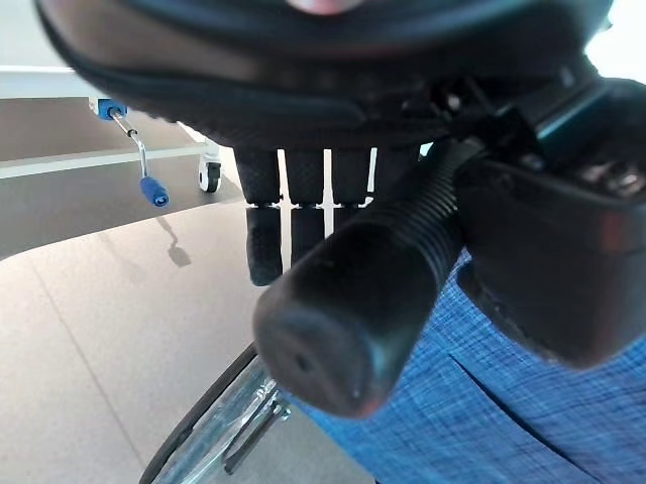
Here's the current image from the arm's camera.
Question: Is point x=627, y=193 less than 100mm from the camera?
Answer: Yes.

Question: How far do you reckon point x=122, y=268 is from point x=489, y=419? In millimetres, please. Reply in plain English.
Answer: The distance is about 840mm.

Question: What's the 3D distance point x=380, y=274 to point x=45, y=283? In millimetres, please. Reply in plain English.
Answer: Estimated: 898mm.

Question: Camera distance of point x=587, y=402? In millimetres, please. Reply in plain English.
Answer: Roughly 205mm.

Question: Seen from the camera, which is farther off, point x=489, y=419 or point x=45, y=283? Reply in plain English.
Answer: Point x=45, y=283 is the farther one.

